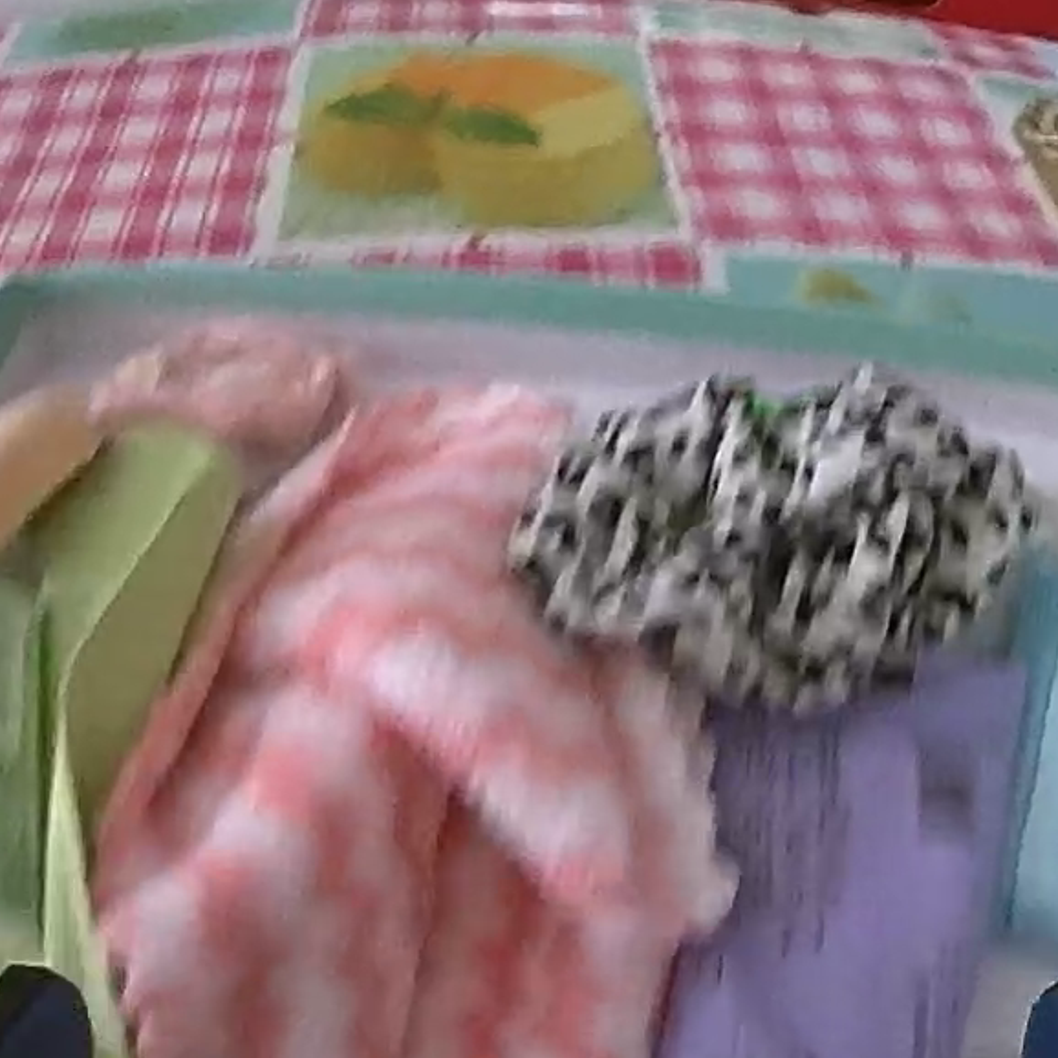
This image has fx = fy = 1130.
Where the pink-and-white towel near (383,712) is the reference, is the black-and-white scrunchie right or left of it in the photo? right
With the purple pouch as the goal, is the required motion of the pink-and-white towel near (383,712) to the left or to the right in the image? right
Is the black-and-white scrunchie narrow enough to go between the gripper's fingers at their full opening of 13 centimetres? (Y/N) Y
